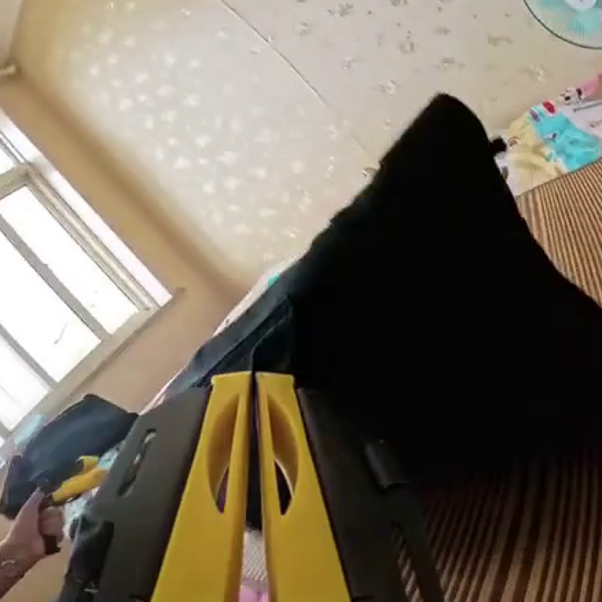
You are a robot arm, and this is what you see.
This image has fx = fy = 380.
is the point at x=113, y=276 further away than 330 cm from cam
no

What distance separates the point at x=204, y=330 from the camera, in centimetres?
219.1

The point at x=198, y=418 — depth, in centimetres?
9.2

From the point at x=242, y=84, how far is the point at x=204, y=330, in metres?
1.323

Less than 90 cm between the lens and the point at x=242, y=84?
no

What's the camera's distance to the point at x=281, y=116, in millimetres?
1616

